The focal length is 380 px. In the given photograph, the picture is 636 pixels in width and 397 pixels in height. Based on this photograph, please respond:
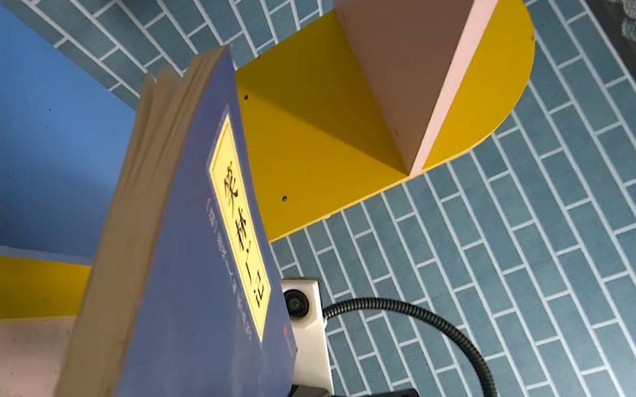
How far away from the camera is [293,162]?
0.459 meters

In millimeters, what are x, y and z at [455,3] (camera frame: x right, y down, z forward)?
(57, -81, 217)

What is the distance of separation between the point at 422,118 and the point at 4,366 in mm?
402

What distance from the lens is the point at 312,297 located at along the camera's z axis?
0.828 ft

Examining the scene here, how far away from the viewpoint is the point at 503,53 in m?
0.455

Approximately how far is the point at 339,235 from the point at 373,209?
8.1cm

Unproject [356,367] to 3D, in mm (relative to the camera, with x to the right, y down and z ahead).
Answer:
(75, 321, 785)

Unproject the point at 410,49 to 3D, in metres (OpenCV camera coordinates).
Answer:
(0.055, -0.088, 0.299)

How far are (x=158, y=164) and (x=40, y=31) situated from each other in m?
0.515

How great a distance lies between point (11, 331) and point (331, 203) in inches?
13.79

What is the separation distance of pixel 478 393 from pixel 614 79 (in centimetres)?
53.7

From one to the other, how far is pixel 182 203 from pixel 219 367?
50 millimetres

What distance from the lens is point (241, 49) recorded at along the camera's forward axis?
2.283 feet

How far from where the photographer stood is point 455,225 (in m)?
0.812

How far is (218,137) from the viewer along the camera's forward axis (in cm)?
11.6

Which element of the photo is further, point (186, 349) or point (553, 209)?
point (553, 209)

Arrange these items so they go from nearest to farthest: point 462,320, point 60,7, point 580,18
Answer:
1. point 60,7
2. point 462,320
3. point 580,18

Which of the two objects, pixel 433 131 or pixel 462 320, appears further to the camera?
pixel 462 320

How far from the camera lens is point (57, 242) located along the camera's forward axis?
8.74 inches

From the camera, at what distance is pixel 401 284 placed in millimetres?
804

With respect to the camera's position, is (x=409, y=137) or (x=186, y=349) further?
(x=409, y=137)

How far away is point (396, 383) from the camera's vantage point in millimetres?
772

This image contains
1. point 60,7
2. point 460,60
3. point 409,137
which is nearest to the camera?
point 460,60
